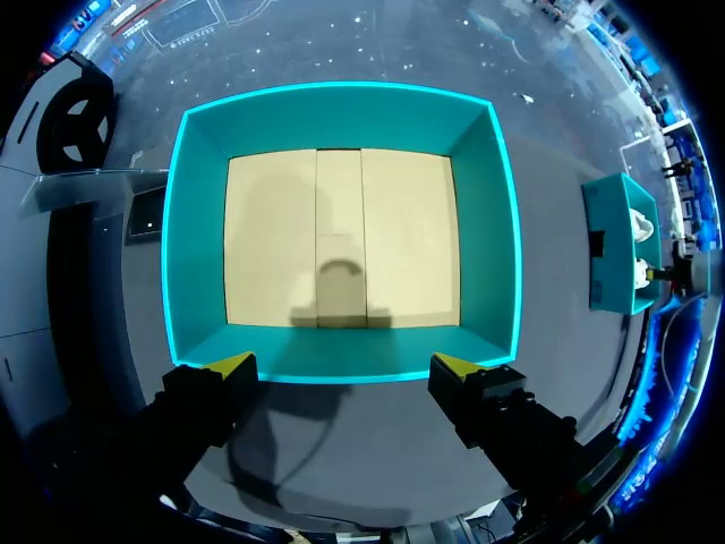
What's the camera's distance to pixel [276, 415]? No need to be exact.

337 millimetres

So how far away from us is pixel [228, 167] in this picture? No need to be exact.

322 millimetres

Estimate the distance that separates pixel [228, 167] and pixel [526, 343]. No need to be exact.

608 millimetres

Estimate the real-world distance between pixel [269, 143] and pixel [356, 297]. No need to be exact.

257 millimetres

